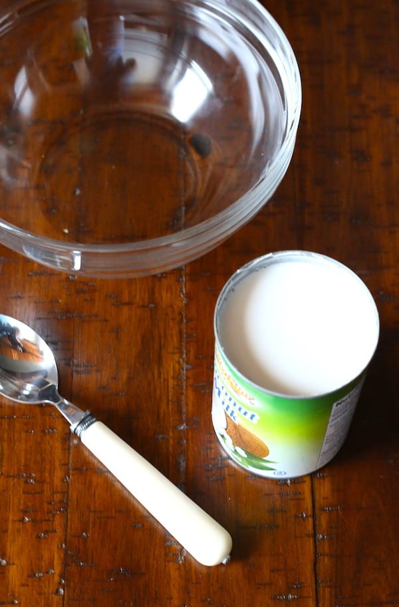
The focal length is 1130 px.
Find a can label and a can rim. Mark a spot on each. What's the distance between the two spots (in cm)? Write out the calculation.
Can label: pixel (278, 424), depth ≈ 51.9 cm
Can rim: pixel (278, 260), depth ≈ 54.6 cm
Offset in the image plane ≈ 7.6 cm
Depth offset = 54.6 − 51.9 = 2.7 cm
Distance = √(offset in the image plane² + depth offset²) = √(7.6² + 2.7²) = 8.1 cm
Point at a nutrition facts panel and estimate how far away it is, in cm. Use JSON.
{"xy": [338, 424], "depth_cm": 53.8}
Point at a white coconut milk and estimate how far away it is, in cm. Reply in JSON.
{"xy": [299, 325], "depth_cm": 53.5}
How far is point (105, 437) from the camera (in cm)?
57.8
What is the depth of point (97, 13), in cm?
71.1
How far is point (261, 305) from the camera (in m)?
0.541
